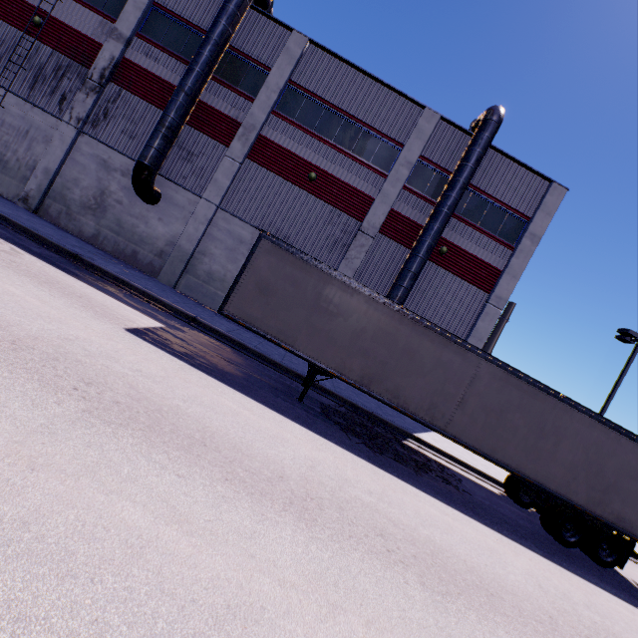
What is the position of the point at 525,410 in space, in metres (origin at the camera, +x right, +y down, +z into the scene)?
(6.25, 2.76, 9.64)

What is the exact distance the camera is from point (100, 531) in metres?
2.70

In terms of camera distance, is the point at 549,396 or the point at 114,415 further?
the point at 549,396

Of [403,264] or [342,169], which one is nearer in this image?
[403,264]

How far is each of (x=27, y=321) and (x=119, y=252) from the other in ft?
42.2

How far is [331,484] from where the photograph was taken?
5664 millimetres

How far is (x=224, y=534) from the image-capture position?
3.36 meters

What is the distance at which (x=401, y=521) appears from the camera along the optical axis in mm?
5707

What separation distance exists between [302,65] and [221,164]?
270 inches

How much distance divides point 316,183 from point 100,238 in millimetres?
11715

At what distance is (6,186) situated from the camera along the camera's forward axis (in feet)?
54.0

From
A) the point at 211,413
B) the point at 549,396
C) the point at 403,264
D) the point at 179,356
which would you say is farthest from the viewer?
the point at 403,264

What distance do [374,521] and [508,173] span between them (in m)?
19.1

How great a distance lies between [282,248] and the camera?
378 inches

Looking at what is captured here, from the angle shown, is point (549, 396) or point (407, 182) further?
point (407, 182)

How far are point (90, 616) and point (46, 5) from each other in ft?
86.1

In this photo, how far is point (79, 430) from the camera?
146 inches

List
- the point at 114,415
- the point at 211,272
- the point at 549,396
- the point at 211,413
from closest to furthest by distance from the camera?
the point at 114,415 < the point at 211,413 < the point at 549,396 < the point at 211,272

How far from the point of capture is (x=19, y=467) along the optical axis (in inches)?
114

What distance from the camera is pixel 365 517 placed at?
17.0ft

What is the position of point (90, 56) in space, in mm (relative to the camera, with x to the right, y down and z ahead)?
(-11856, -13612, 16531)

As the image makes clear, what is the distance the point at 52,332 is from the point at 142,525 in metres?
4.46

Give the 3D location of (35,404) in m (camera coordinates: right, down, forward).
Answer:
(-3.33, 1.00, 3.75)
